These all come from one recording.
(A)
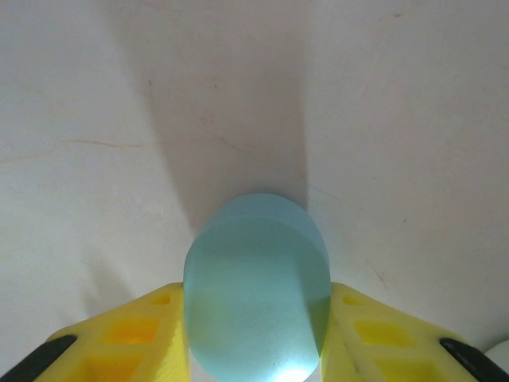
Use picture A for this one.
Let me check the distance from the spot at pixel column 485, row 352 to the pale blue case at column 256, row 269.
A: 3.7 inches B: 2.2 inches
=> A
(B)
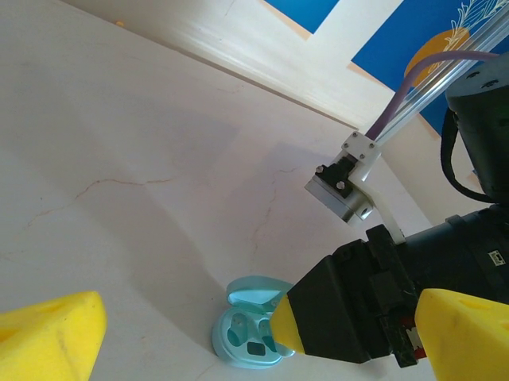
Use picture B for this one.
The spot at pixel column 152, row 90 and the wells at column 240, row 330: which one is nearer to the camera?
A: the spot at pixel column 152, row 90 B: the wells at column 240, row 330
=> B
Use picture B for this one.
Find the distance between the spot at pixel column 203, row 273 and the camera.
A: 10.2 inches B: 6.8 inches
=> A
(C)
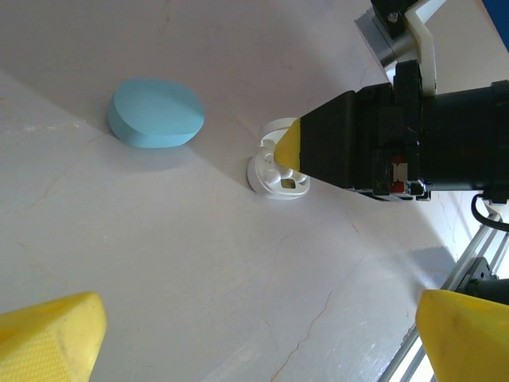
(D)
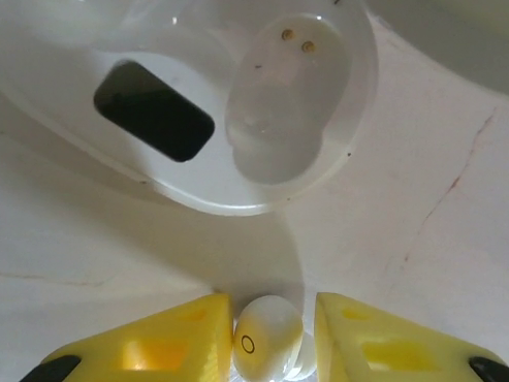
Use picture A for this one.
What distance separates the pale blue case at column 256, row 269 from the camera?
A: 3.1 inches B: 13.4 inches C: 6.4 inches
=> A
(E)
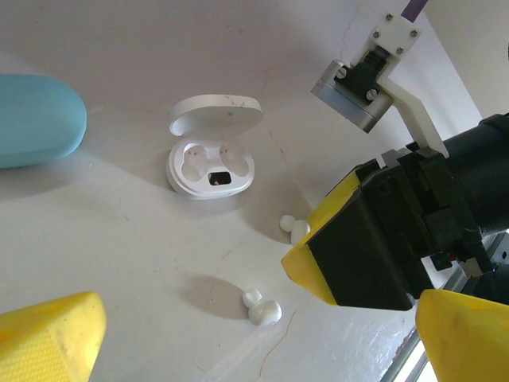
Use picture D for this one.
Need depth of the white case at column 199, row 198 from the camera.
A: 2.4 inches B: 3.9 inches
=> A
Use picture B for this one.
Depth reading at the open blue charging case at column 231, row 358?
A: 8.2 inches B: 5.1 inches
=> A
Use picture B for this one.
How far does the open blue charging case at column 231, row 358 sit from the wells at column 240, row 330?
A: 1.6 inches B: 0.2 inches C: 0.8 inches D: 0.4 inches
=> C
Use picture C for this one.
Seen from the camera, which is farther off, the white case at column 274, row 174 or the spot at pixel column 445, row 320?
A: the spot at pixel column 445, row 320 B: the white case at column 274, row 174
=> B
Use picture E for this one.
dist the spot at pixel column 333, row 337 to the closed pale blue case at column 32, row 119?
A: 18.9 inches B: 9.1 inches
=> B
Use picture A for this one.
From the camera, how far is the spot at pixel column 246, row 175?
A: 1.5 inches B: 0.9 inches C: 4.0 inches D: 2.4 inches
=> C
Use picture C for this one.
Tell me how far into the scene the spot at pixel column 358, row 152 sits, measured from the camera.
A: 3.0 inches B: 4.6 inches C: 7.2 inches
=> C
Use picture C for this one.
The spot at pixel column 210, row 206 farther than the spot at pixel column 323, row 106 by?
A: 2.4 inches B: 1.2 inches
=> B
